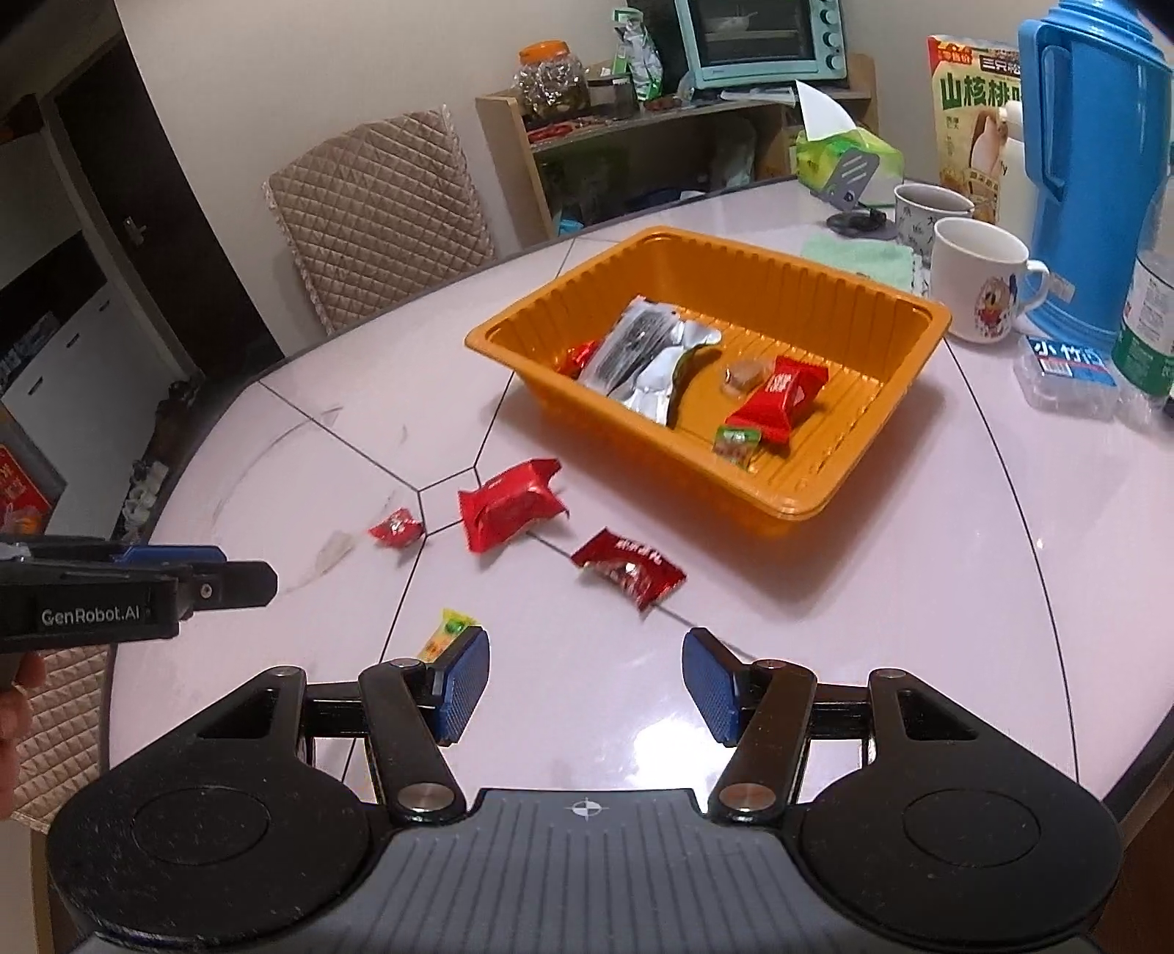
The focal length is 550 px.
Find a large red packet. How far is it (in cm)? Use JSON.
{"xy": [511, 503], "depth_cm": 31.4}
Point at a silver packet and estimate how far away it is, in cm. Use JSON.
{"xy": [646, 352], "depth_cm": 37.5}
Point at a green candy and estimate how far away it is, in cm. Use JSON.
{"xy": [738, 442], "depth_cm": 32.1}
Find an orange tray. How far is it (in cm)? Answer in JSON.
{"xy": [808, 506], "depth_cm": 22.0}
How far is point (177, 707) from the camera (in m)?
0.30
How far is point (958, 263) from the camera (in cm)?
31.0
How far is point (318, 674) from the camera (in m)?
0.30
